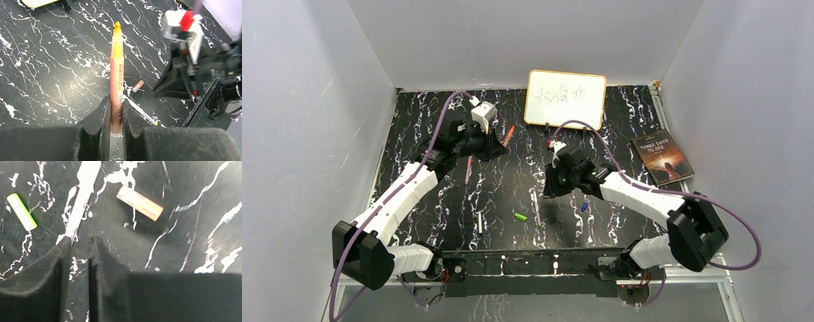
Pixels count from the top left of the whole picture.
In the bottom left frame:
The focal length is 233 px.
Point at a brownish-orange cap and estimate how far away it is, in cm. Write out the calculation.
Position in the image: (139, 203)
Edges: (119, 190), (160, 215)
Size in pixels = sqrt((160 - 119)^2 + (215 - 190)^2) = 48 px
Physical size ≈ 4.0 cm
Distance = focal length * physical size / size in pixels = 233 * 4.0 / 48 = 19.4 cm
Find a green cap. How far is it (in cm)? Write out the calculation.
Position in the image: (21, 211)
Edges: (10, 194), (32, 228)
Size in pixels = sqrt((32 - 10)^2 + (228 - 194)^2) = 40 px
Physical size ≈ 4.2 cm
Distance = focal length * physical size / size in pixels = 233 * 4.2 / 40 = 24.5 cm
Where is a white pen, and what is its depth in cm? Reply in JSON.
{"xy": [84, 189], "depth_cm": 21.8}
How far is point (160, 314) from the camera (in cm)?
3.8
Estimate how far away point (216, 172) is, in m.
0.17
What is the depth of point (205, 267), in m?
0.20
